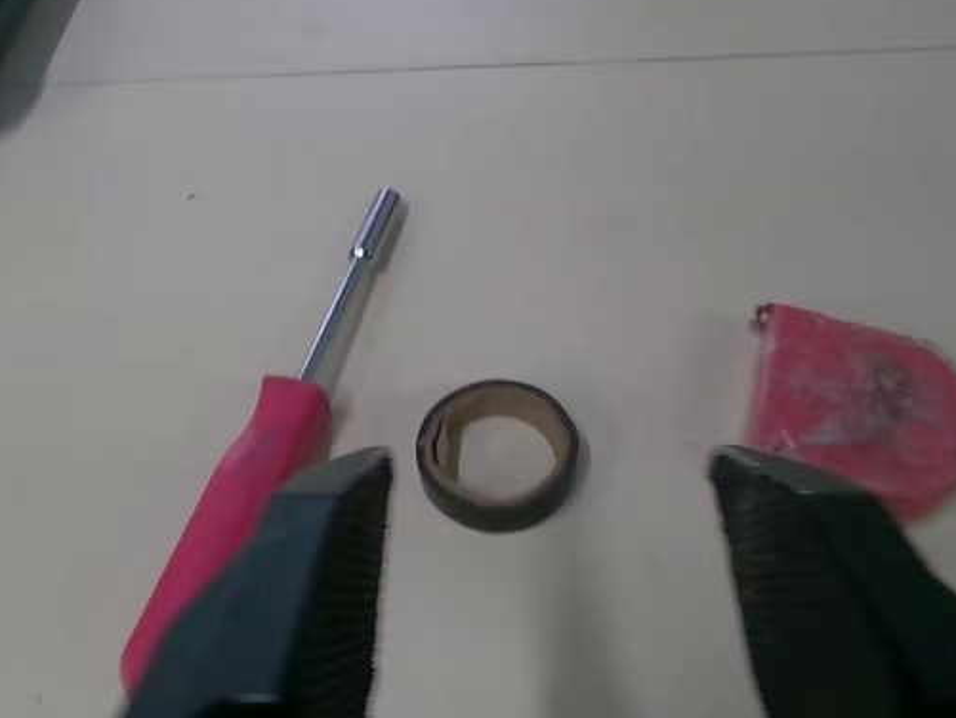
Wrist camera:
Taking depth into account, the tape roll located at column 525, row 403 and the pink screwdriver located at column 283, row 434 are 7cm apart.
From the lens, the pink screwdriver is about 19cm away.
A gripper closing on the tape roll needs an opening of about 4cm.
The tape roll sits 21cm from the camera.
